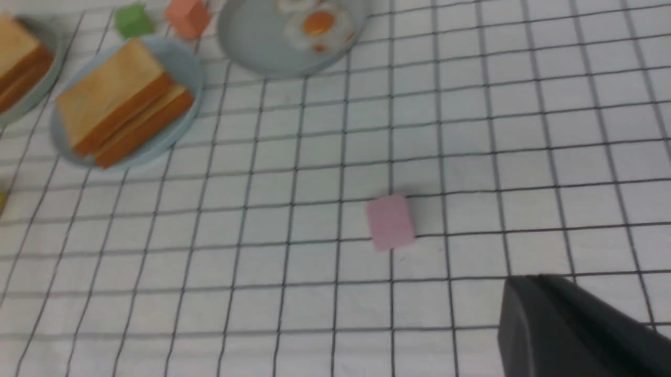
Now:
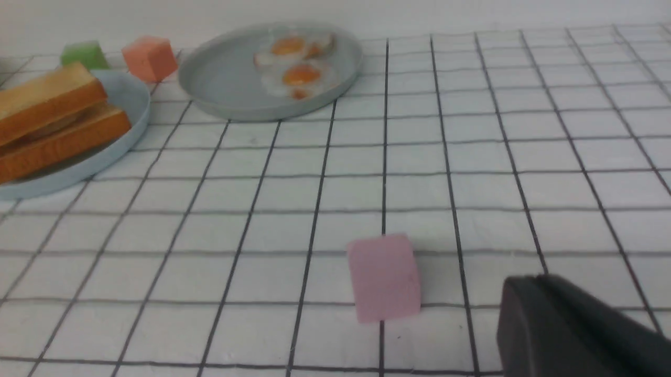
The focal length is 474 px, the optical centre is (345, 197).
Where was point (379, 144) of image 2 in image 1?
[386, 96]
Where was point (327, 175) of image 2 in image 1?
[347, 130]
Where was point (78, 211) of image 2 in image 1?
[173, 175]
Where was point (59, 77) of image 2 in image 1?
[127, 65]
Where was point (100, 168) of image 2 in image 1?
[179, 136]
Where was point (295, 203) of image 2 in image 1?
[326, 159]
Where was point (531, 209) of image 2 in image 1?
[497, 152]
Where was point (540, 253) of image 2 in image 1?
[498, 190]
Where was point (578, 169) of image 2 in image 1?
[539, 111]
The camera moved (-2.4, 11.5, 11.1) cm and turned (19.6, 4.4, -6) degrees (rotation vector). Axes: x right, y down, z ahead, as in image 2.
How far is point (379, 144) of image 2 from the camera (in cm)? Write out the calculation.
In image 1: (386, 96)
Lens distortion: small
Corrected for the turn = (386, 96) rotated by (-19.6, -4.4, 6) degrees = (351, 263)
Parallax in y = 263 − 144 = 119 px
Pixels from centre = 263 − 197 = 66 px
Depth = (focal length × move down − pixels from centre × move ahead) ÷ parallax = (474 × 11.5 − 66 × 11.1) ÷ 119 = (5451 − 732.6) ÷ 119 = 4718.4 ÷ 119 = 39.7 cm
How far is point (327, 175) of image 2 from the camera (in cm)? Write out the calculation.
In image 1: (347, 130)
Lens distortion: small
Corrected for the turn = (347, 130) rotated by (-19.6, -4.4, 6) degrees = (309, 292)
Parallax in y = 292 − 175 = 117 px
Pixels from centre = 292 − 197 = 95 px
Depth = (focal length × move down − pixels from centre × move ahead) ÷ parallax = (474 × 11.5 − 95 × 11.1) ÷ 117 = (5451 − 1054.5) ÷ 117 = 4396.5 ÷ 117 = 37.6 cm
